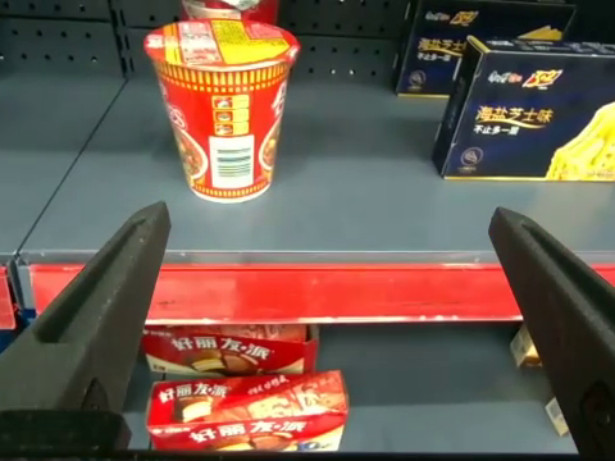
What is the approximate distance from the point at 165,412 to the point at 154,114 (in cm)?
33.8

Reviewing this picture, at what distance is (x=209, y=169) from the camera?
289 mm

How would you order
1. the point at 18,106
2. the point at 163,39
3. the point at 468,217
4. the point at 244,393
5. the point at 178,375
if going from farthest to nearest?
the point at 178,375
the point at 244,393
the point at 18,106
the point at 468,217
the point at 163,39

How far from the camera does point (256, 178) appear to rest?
0.305 m

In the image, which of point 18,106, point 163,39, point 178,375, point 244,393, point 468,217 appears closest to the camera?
point 163,39

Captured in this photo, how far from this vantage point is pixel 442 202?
1.076 feet

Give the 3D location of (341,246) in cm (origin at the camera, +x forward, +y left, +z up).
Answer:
(28.1, -2.3, -1.1)

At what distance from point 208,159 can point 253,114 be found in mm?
45

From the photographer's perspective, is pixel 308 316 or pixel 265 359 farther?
pixel 265 359

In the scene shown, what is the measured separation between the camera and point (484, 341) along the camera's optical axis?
71.5 centimetres

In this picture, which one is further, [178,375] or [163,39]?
[178,375]

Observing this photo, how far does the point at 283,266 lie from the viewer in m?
0.268

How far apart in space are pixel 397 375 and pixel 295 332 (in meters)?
0.199

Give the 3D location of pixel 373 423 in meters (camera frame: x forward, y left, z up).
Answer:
(0.605, -0.095, -0.279)

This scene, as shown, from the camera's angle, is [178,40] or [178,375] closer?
[178,40]

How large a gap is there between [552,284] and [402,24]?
1.555 feet

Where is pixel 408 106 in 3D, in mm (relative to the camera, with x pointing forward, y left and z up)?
(465, -111, 137)

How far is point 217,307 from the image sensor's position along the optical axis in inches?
10.67

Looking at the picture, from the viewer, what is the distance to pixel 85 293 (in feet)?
0.264

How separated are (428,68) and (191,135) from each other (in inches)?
12.53

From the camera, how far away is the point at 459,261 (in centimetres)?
28.3

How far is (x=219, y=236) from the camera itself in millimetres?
281

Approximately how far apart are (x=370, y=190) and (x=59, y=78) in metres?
0.367
